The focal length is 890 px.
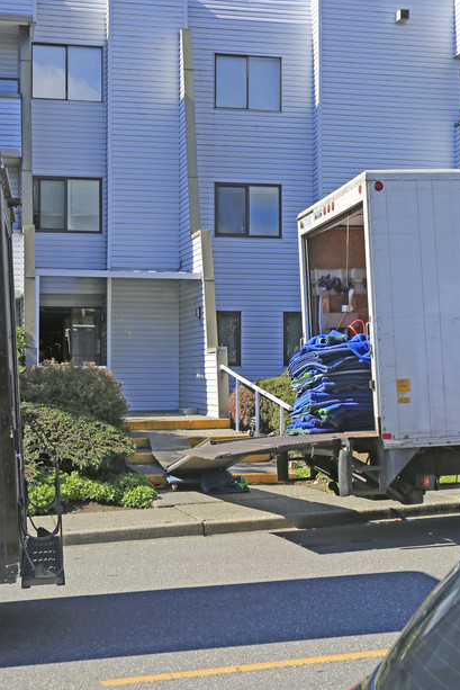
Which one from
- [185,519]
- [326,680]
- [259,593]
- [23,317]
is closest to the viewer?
[326,680]

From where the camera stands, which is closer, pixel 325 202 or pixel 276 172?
pixel 325 202

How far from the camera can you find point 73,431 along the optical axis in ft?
39.6

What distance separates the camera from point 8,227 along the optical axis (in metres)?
6.24

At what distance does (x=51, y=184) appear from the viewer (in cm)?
2106

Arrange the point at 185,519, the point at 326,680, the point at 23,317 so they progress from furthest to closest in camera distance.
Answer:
the point at 23,317 > the point at 185,519 > the point at 326,680

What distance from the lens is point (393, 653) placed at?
216 centimetres

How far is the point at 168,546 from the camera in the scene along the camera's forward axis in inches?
380

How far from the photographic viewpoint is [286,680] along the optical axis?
17.3ft

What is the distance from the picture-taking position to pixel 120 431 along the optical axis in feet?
41.1

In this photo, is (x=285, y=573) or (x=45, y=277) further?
(x=45, y=277)

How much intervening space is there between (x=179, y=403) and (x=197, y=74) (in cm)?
801

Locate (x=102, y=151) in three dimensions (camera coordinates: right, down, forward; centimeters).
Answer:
(-308, -469, 2139)

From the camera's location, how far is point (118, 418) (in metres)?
13.1

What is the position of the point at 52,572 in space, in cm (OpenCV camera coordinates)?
(-122, 156, 609)

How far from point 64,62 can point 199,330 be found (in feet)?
24.5

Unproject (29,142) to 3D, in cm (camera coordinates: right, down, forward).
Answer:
(-456, -461, 2008)

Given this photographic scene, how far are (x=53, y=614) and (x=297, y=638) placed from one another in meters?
2.02

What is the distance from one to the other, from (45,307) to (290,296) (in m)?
5.95

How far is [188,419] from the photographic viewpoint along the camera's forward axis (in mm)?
16942

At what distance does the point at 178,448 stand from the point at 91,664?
8707 millimetres

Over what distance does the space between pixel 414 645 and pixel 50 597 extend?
234 inches

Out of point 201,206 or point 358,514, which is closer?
point 358,514
